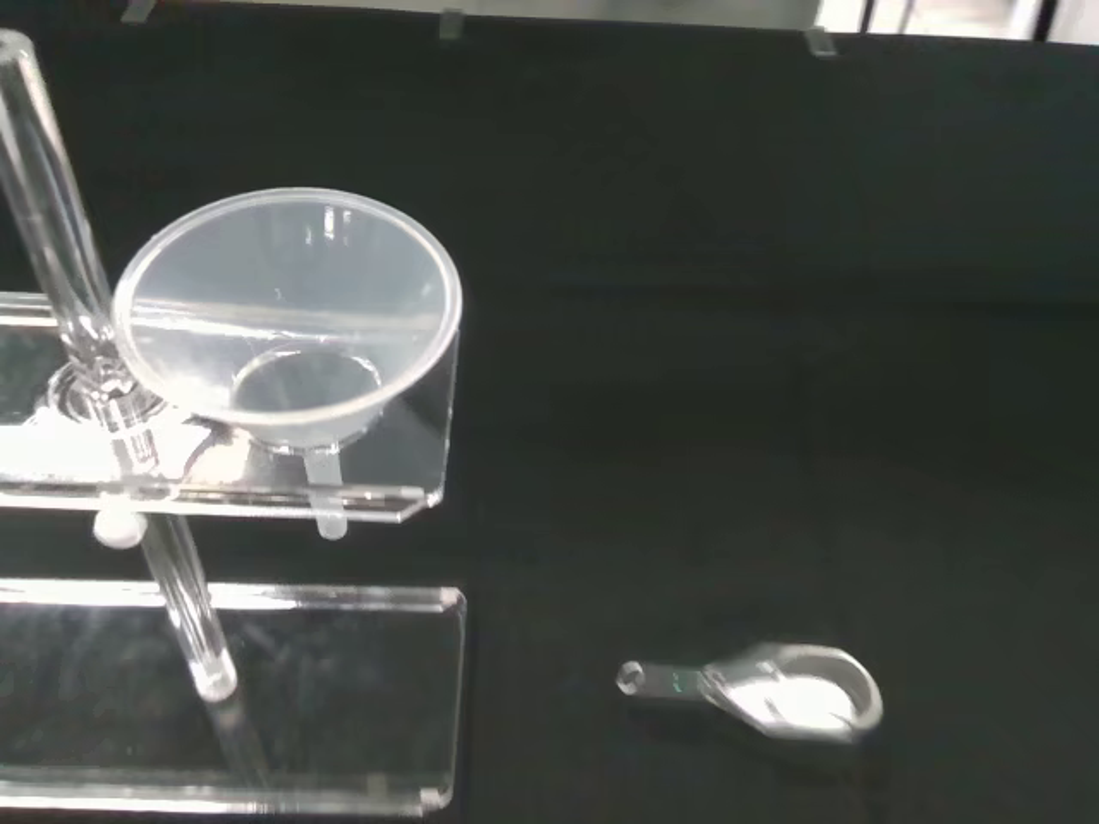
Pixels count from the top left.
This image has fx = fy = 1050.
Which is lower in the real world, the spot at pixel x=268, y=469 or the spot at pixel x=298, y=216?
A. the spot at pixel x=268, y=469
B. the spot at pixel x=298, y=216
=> A
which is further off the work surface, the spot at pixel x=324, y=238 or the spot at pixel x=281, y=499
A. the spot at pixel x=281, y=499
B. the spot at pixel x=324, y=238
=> B
